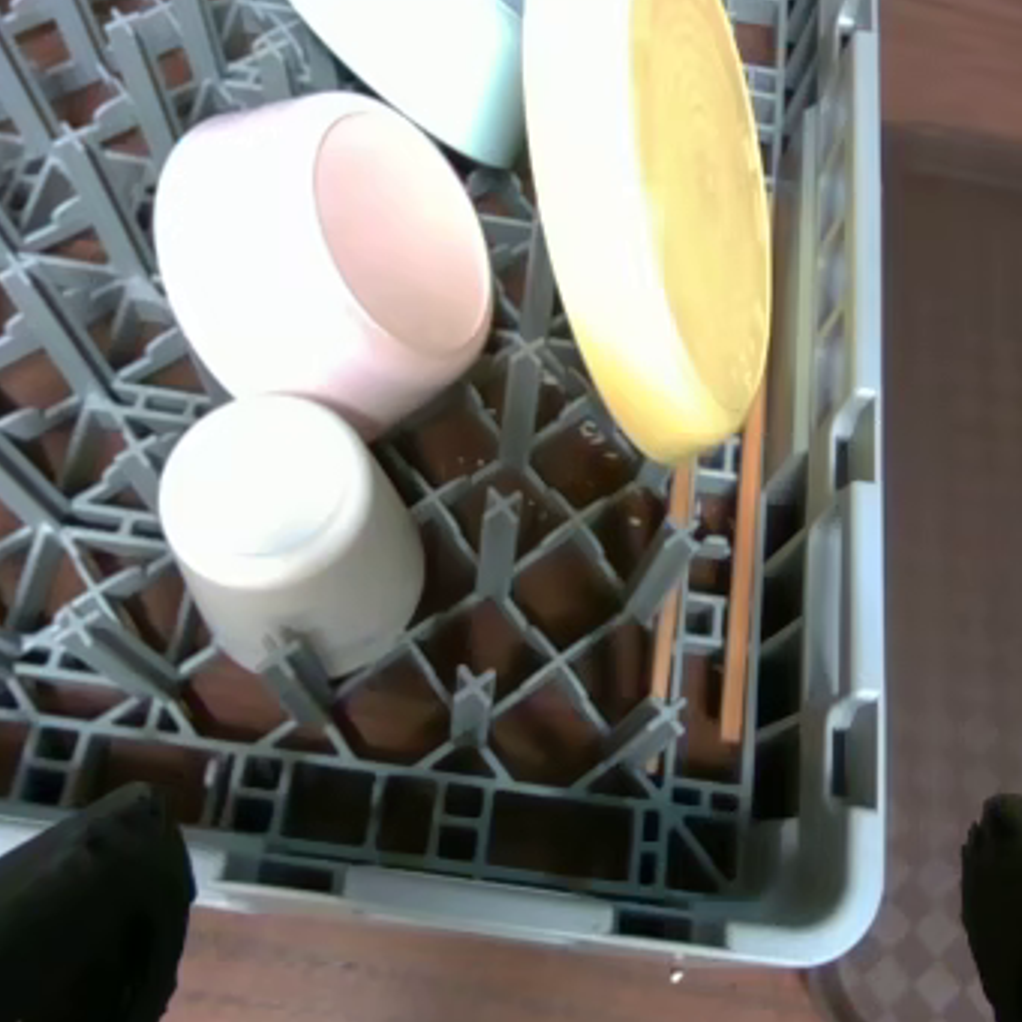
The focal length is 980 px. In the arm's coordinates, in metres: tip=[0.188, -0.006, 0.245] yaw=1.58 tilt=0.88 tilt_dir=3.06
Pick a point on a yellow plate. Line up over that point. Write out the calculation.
Yellow plate: at (644, 151)
Spot straight below the gripper: (492, 889)
Offset right in the picture ≈ 0.030 m
Offset up in the picture ≈ 0.183 m
Picture right, in the arm's axes = (cos(yaw), sin(yaw)) = (cos(1.58), sin(1.58)) = (-0.009, 1.000)
Picture up, in the arm's axes = (-sin(yaw), cos(yaw)) = (-1.000, -0.009)
Move = offset right · picture right + offset up · picture up = 0.030 · (-0.009, 1.000) + 0.183 · (-1.000, -0.009) = (-0.183, 0.028) m
Goal = tip + move = (0.188, -0.006) + (-0.183, 0.028) = (0.005, 0.022) m
Length of the move = √((-0.183)² + 0.028²) = 0.185 m
Lined up already (within 0.02 m)? 0.185 ≥ 0.02, so no
